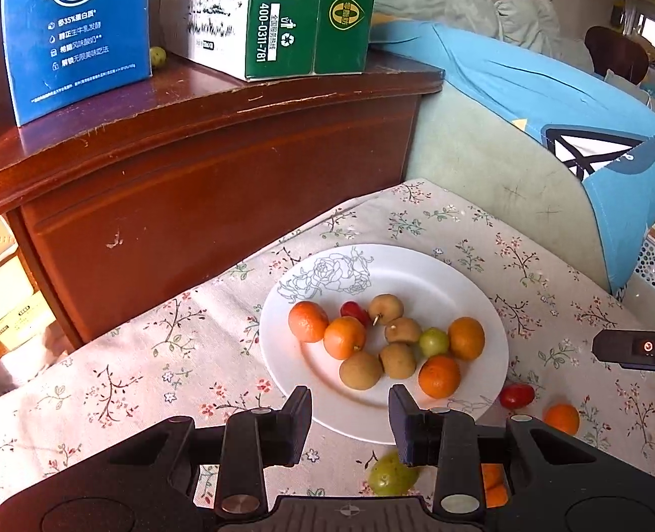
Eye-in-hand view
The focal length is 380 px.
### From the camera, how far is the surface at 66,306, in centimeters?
26 cm.

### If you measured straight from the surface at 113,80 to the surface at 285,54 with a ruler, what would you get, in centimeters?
16 cm.

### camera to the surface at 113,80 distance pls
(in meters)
0.26 m.

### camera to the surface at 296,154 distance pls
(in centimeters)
35 cm.

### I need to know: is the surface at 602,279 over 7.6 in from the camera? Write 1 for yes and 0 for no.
1

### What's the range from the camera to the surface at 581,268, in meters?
0.37 m.

